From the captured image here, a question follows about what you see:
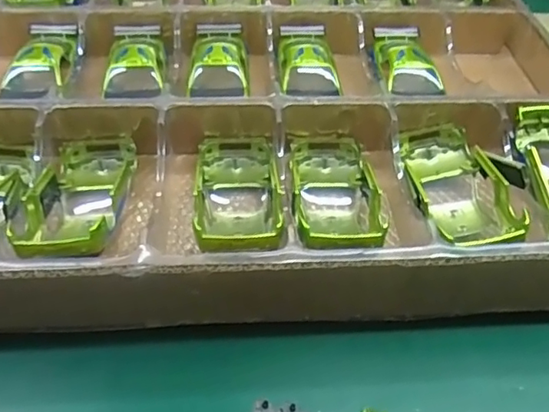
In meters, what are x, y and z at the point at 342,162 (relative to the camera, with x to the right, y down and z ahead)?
(0.051, -0.032, 0.417)

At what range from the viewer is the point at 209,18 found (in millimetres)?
504

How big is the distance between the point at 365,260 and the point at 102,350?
0.152 metres

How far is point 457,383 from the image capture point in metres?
0.299

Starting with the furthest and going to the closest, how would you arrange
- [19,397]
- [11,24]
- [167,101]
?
[11,24] → [167,101] → [19,397]

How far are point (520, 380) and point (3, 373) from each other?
279mm

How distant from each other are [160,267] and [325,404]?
0.365ft

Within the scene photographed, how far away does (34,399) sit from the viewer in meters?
0.296

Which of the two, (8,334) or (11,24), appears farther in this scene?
(11,24)

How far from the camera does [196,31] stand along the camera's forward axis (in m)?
0.503

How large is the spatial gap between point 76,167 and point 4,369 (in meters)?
0.152

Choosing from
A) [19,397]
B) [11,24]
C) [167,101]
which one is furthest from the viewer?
[11,24]

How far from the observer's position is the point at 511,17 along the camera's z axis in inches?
20.03

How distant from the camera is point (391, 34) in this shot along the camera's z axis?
1.669ft

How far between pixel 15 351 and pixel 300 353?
157 millimetres

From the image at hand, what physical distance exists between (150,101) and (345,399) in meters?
0.235

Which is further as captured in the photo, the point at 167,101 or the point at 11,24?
the point at 11,24

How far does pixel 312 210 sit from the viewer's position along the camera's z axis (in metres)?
0.381

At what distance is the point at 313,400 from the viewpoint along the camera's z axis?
11.62 inches

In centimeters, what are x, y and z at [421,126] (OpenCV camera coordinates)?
(10.9, -5.9, 41.8)

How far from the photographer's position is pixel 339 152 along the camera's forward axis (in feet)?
1.381

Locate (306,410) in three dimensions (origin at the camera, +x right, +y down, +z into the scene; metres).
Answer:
(0.017, 0.105, 0.292)
